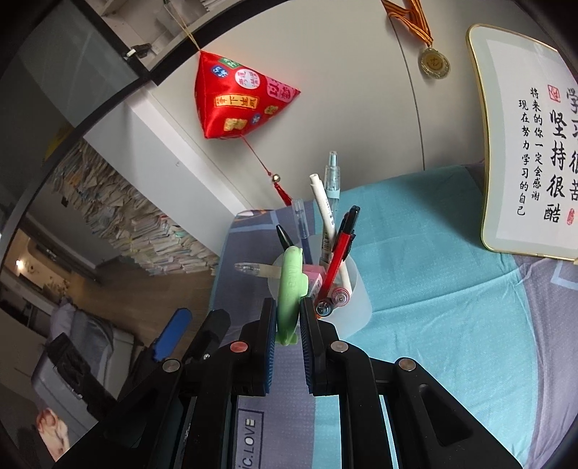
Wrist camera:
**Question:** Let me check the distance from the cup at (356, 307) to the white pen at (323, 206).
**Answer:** Approximately 8.5 centimetres.

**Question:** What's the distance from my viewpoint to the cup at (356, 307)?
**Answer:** About 16.8 centimetres.

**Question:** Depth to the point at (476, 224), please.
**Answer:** Around 19.8 centimetres.

